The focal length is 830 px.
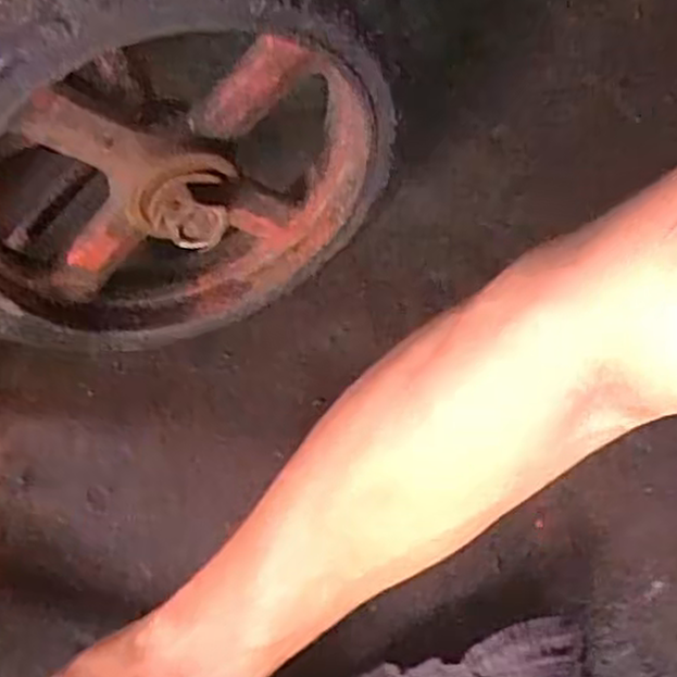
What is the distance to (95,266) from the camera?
21.82 inches

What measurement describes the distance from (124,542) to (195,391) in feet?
0.38

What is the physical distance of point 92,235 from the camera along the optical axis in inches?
21.44

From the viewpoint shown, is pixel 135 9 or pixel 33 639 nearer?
pixel 135 9

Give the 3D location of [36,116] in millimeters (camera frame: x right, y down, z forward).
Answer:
(-151, -113, 449)

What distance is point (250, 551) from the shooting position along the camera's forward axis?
0.35 m

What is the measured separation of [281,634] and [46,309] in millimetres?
281

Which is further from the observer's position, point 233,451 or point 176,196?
point 233,451

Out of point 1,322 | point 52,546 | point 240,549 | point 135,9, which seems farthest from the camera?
point 52,546

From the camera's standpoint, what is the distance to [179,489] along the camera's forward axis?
61.0cm

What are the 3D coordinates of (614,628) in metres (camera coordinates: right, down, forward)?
(0.173, 0.182, 0.503)

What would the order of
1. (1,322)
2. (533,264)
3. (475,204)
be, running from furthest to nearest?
(475,204)
(1,322)
(533,264)

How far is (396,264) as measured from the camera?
63.7cm

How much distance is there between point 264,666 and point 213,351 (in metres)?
0.29

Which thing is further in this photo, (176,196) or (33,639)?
(33,639)

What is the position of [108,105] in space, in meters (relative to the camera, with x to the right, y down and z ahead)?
(-0.142, -0.146, 0.549)

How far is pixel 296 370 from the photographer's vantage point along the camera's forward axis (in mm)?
630

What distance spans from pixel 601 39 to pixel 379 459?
2.080ft

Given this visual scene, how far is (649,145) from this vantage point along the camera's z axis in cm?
69.7

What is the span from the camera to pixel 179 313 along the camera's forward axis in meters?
0.62

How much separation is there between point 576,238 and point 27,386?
1.593ft

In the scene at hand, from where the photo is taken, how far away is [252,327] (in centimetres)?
62.8

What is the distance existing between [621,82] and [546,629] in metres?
0.46
